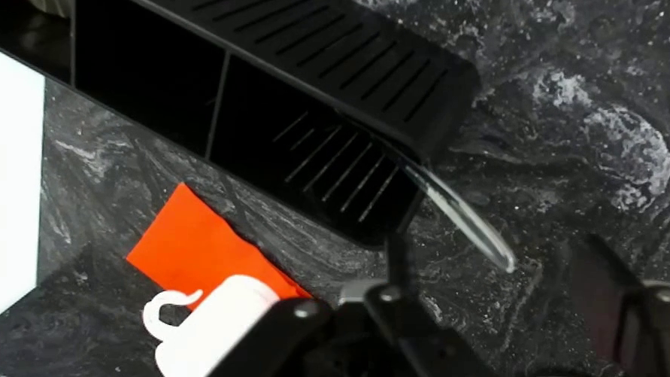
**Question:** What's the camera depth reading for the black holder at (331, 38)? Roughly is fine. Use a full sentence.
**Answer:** The picture puts the black holder at (331, 38) at a depth of 27 centimetres.

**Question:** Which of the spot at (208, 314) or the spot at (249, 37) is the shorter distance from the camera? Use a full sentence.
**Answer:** Measured from the camera, the closer of the spot at (208, 314) and the spot at (249, 37) is the spot at (249, 37).

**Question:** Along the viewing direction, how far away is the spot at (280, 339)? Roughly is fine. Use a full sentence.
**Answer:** Along the camera's viewing axis, the spot at (280, 339) is 11 centimetres out.

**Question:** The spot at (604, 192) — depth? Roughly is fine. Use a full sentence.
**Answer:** Relative to the camera, the spot at (604, 192) sits at a depth of 30 centimetres.

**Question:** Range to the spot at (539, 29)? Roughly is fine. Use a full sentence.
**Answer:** From where the picture was taken, the spot at (539, 29) is about 27 centimetres away.

